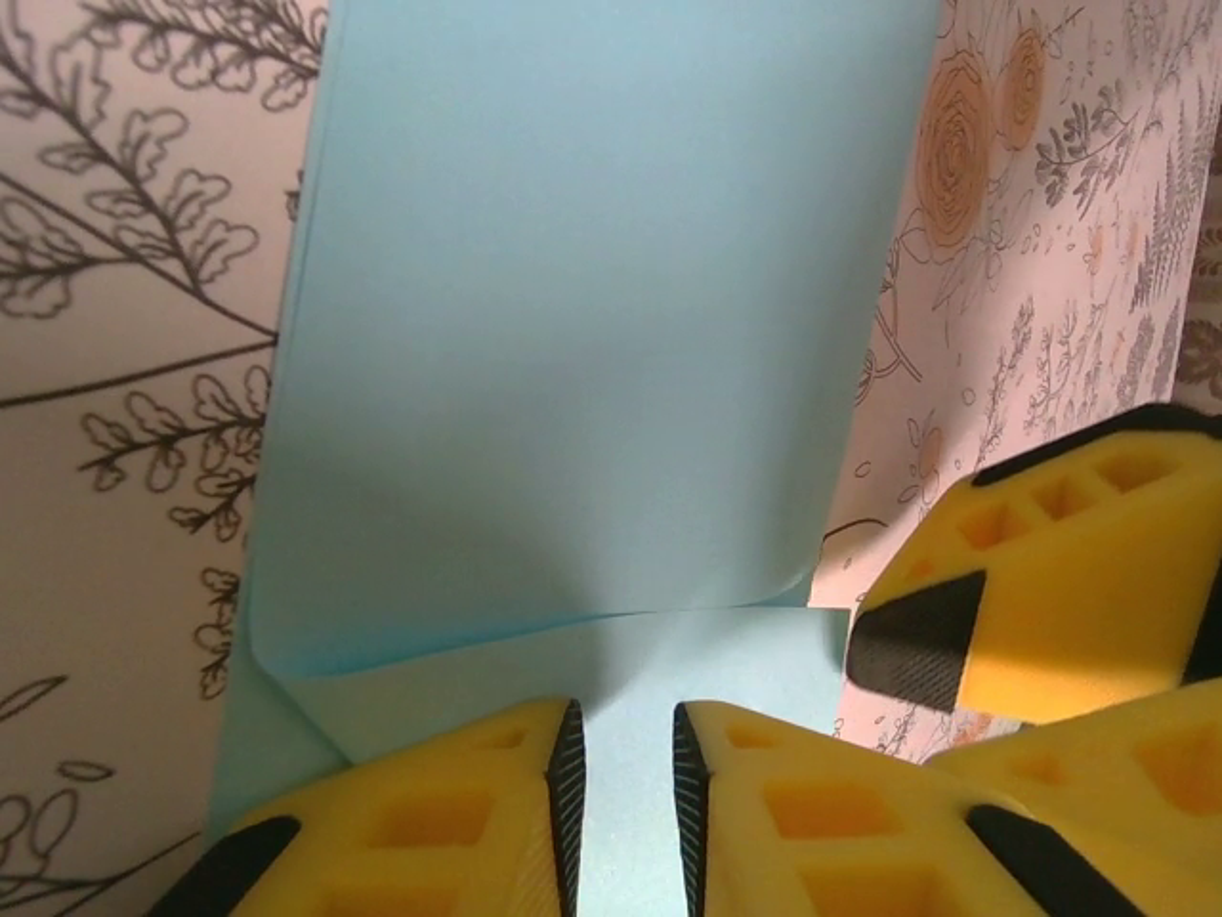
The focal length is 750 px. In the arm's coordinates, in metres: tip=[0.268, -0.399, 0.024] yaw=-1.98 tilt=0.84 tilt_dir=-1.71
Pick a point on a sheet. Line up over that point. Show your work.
Sheet: at (573, 325)
Going straight down, the gripper lands at: (586, 707)
Offset right in the image: about -0.001 m
Offset up in the image: about 0.050 m
Image right, in the arm's axes = (cos(yaw), sin(yaw)) = (cos(-1.98), sin(-1.98)) = (-0.398, -0.917)
Image up, in the arm's axes = (-sin(yaw), cos(yaw)) = (0.917, -0.398)
Move = offset right * image right + offset up * image up = -0.001 * (-0.398, -0.917) + 0.050 * (0.917, -0.398) = (0.046, -0.019) m
Target = tip + move = (0.268, -0.399) + (0.046, -0.019) = (0.314, -0.418) m
Distance to move = sqrt(0.046^2 + (-0.019)^2) = 0.050 m
Lined up before moving (within 0.02 m)? 0.050 >= 0.02, so no
